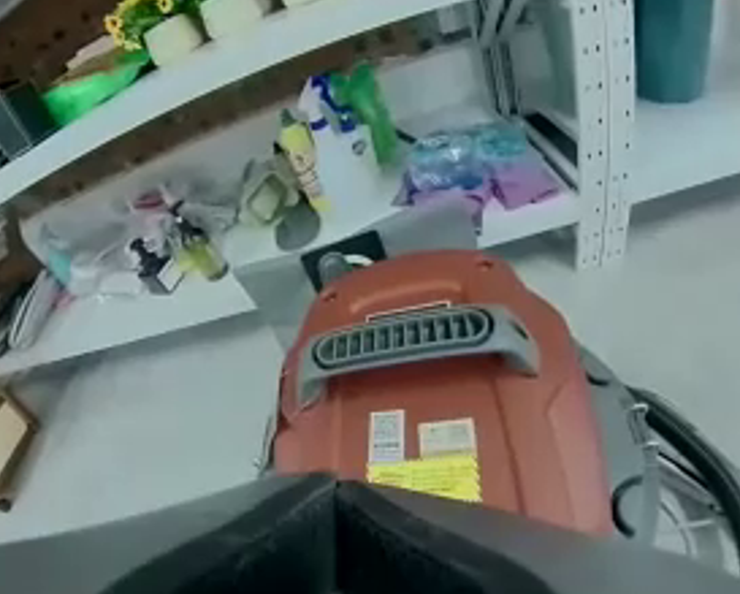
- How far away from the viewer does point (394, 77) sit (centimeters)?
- Approx. 109.1 centimeters.
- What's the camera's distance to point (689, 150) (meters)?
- Approx. 0.700 meters.
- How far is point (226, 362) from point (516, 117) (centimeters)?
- Approx. 104.9 centimeters.
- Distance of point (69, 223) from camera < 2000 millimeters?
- Yes.
